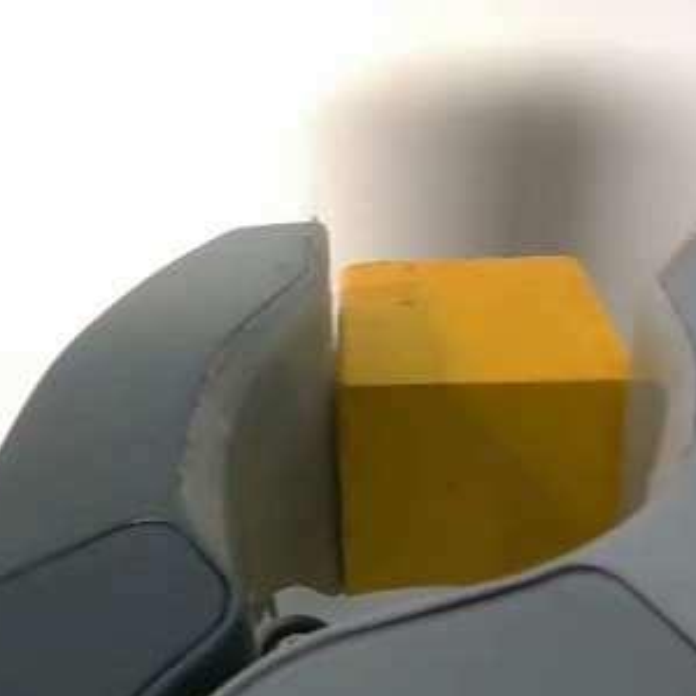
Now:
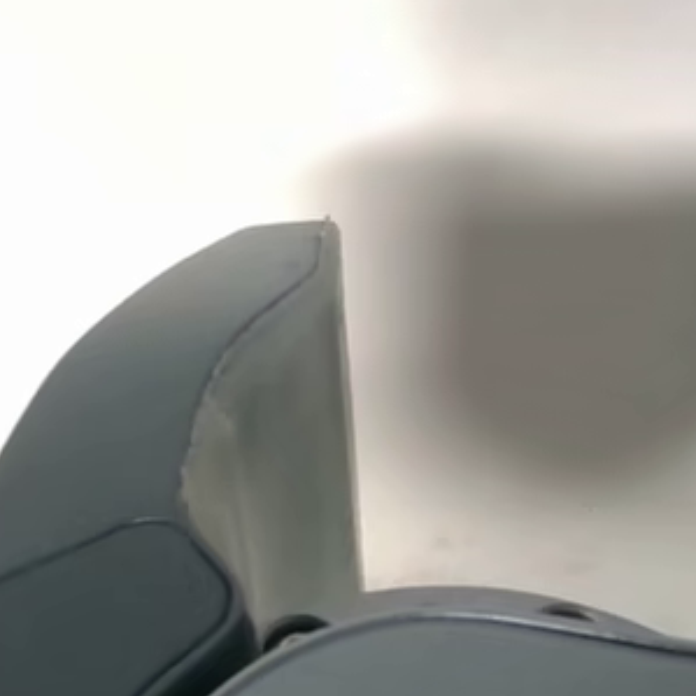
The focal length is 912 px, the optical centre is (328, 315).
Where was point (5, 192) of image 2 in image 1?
[247, 220]
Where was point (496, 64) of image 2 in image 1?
[688, 150]
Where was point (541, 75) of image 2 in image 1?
out of view
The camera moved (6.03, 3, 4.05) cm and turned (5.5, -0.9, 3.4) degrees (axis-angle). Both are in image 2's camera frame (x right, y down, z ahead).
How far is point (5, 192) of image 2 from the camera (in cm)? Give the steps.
In image 1: (247, 220)
Lens distortion: small
With the camera's turn undone = (247, 220) rotated by (-5.5, 0.9, -3.4) degrees = (259, 312)
Parallax in x = 259 - 5 = 254 px
Pixels from centre = 259 - 328 = -69 px
Depth = (focal length * move right - pixels from centre * move ahead) / parallax = (912 * 6.03 - (-69) * 4.05) / 254 = (5499.36 - (-279.45)) / 254 = 5778.81 / 254 = 22.8 cm
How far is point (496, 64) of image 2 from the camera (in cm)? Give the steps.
In image 1: (688, 150)
Lens distortion: small
With the camera's turn undone = (688, 150) rotated by (-5.5, 0.9, -3.4) degrees = (692, 217)
Parallax in x = 692 - 496 = 196 px
Pixels from centre = 692 - 328 = 364 px
Depth = (focal length * move right - pixels from centre * move ahead) / parallax = (912 * 6.03 - 364 * 4.05) / 196 = (5499.36 - 1474.2) / 196 = 4025.16 / 196 = 20.5 cm
